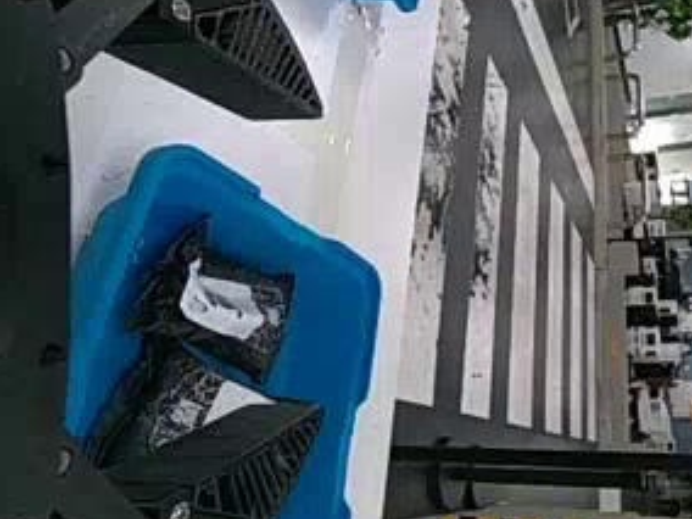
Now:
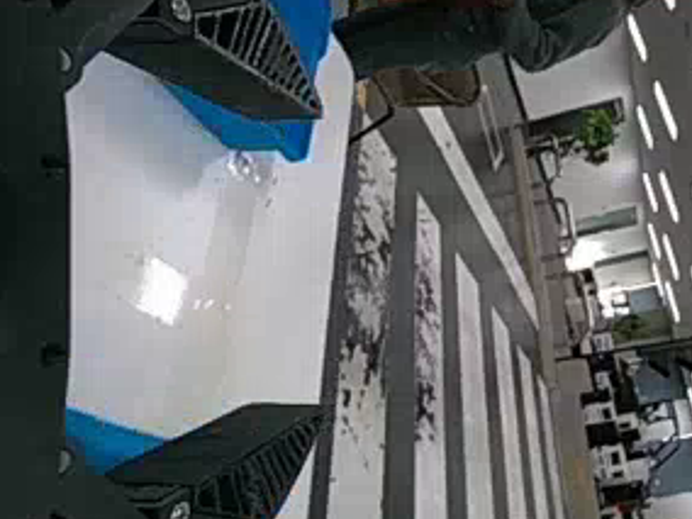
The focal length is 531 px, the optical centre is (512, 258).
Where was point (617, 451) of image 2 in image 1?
[653, 333]
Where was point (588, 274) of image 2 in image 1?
[651, 158]
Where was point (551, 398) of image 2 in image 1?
[598, 276]
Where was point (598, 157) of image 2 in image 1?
[681, 31]
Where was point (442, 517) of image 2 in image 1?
[487, 364]
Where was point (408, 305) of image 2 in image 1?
[472, 169]
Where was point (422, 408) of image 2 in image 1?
[478, 268]
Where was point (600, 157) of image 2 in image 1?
[683, 31]
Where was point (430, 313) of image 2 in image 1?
[491, 178]
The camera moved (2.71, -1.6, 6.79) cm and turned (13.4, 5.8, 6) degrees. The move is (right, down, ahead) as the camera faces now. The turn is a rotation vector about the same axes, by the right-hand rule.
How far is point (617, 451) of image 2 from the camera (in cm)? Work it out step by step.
Same point in image 1: (653, 333)
Lens distortion: small
With the camera's turn undone = (653, 333) rotated by (-13.4, -5.8, -6) degrees = (617, 450)
Shift in y = 450 − 451 = -1 px, too small to triangulate
Estimated depth ≈ 913.2 cm
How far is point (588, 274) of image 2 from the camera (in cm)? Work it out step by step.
Same point in image 1: (651, 158)
Lens distortion: small
With the camera's turn undone = (651, 158) rotated by (-13.4, -5.8, -6) degrees = (588, 273)
Shift in y = 273 − 274 = -1 px, too small to triangulate
Estimated depth ≈ 991.4 cm
